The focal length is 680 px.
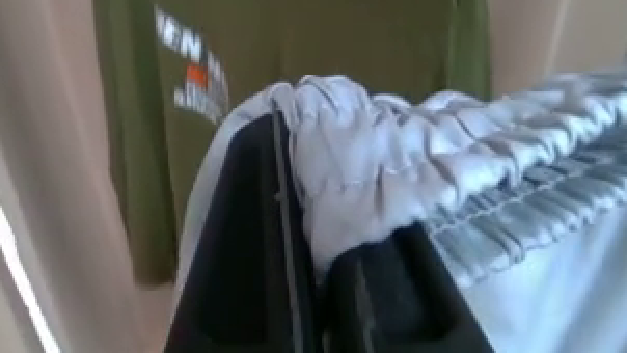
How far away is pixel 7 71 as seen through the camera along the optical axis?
567 mm

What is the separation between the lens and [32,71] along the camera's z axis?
0.578m

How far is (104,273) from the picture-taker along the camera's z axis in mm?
786

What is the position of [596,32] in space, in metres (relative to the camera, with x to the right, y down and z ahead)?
(0.356, -0.185, 0.894)

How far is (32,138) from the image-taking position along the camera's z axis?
2.024ft

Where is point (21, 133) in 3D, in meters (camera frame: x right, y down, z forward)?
(-0.274, -0.040, 0.609)

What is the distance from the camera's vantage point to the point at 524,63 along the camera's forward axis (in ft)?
2.807

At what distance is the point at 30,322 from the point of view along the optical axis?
0.758 meters

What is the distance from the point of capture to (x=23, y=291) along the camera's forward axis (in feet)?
2.407

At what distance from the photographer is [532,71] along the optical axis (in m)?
0.875

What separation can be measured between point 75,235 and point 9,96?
197 mm

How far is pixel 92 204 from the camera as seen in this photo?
0.708m

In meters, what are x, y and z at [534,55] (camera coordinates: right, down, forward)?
(0.267, -0.150, 0.856)
